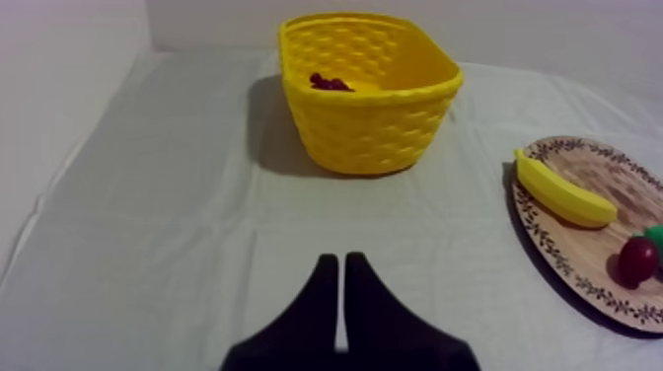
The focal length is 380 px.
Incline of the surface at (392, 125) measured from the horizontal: 83°
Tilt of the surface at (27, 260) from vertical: 90°
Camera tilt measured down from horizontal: 44°
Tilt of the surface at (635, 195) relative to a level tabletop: 4°
